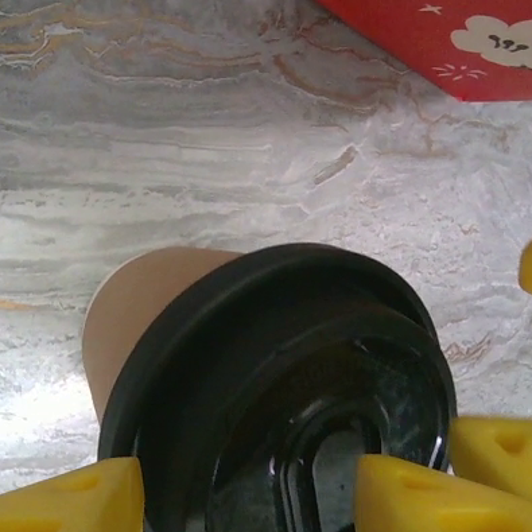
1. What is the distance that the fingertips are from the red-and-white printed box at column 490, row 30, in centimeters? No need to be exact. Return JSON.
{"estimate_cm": 16}
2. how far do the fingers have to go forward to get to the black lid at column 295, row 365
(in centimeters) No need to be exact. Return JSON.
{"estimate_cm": 1}
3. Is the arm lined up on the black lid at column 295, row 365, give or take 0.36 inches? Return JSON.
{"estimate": false}
